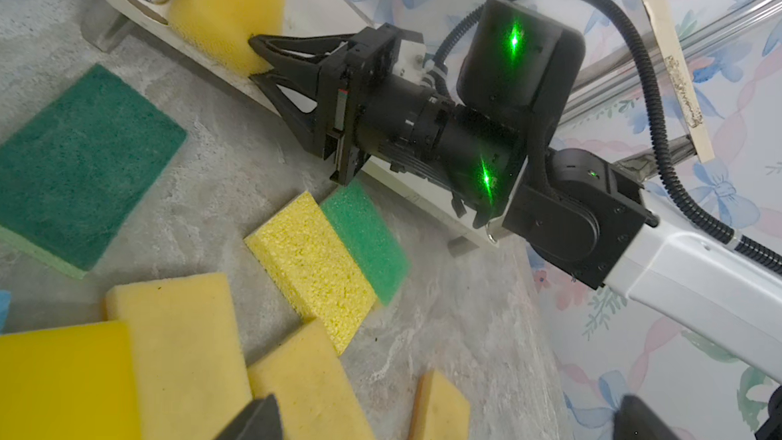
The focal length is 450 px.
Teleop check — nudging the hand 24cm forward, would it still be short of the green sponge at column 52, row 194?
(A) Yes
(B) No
(B) No
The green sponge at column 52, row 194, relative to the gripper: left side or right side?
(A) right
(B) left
(B) left
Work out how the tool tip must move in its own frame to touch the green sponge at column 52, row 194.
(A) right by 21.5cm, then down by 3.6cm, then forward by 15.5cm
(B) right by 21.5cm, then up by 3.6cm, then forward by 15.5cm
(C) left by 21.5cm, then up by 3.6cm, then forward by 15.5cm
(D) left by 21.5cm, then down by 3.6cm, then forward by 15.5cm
(D) left by 21.5cm, then down by 3.6cm, then forward by 15.5cm
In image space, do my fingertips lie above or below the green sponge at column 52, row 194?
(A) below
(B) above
(A) below
